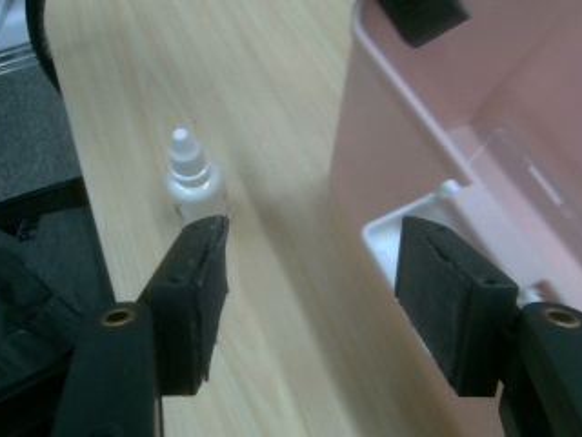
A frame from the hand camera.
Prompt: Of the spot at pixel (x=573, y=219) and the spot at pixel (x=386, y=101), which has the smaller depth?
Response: The spot at pixel (x=386, y=101) is nearer.

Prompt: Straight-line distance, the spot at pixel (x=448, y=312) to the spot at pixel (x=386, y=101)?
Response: Approximately 9.2 centimetres.

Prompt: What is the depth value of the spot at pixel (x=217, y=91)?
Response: It's 29.6 centimetres away.

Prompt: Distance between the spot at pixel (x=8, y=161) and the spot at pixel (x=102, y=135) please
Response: Around 93.5 centimetres, point to point.

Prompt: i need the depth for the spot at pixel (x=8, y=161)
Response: It's roughly 98.9 centimetres from the lens.

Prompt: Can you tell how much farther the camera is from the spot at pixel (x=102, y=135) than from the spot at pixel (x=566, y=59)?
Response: by 4.5 centimetres

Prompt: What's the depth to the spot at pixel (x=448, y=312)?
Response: 7.9 centimetres, roughly.

